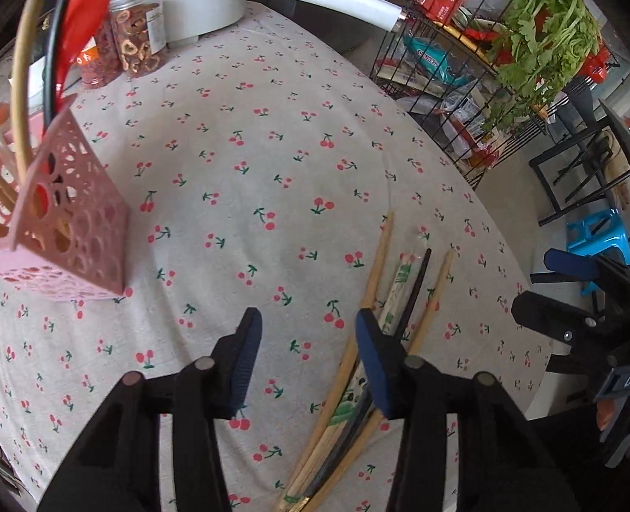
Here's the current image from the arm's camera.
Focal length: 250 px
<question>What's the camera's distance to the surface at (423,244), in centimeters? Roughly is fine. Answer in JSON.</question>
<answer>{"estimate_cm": 19}</answer>
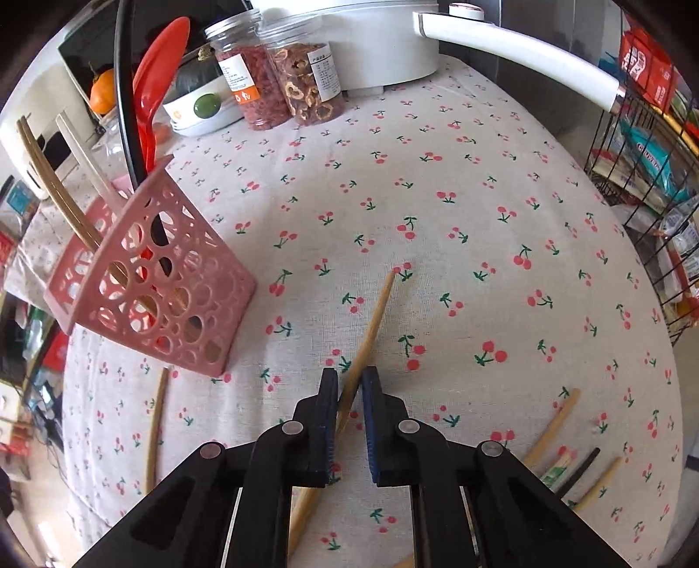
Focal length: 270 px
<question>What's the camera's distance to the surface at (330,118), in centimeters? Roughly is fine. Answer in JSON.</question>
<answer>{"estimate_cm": 22}</answer>
